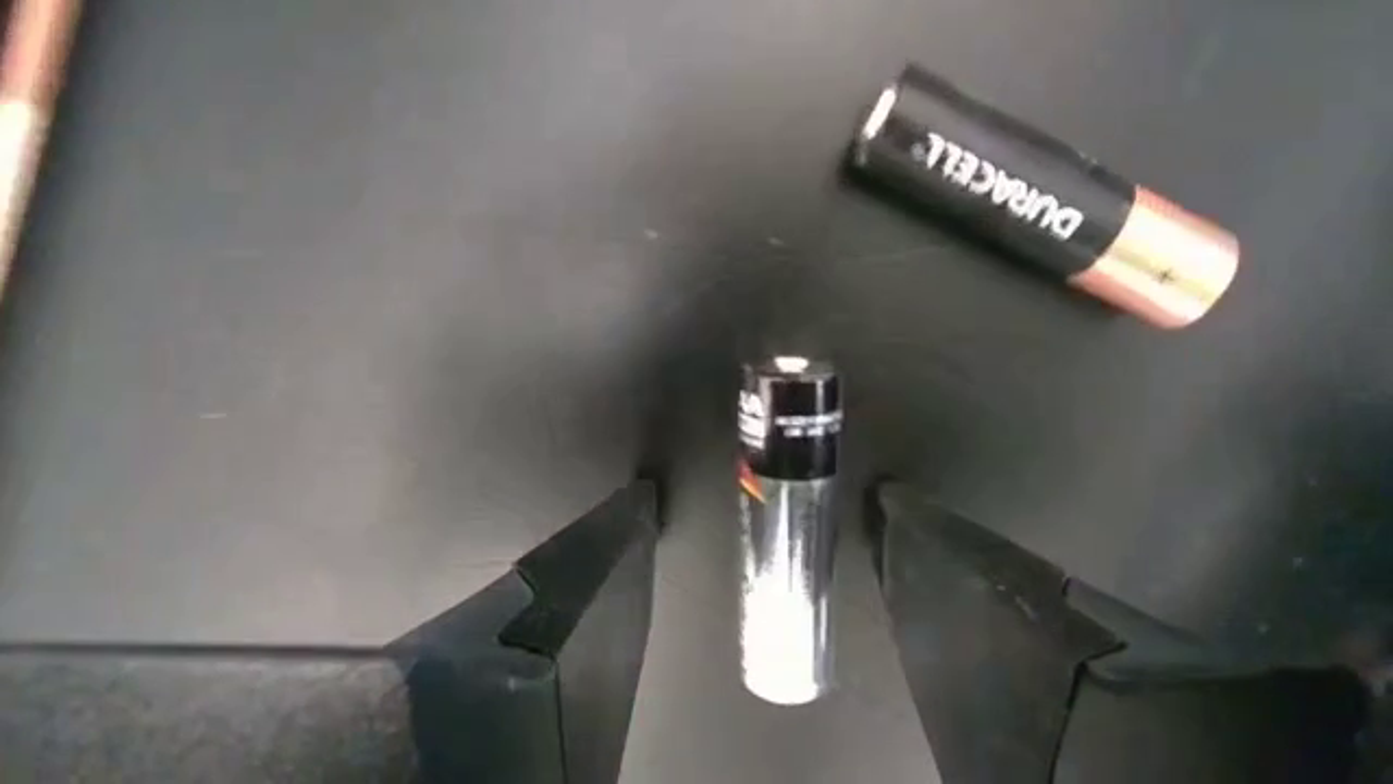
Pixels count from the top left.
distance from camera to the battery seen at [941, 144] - 8.4 centimeters
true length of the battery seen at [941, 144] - 5.0 centimeters
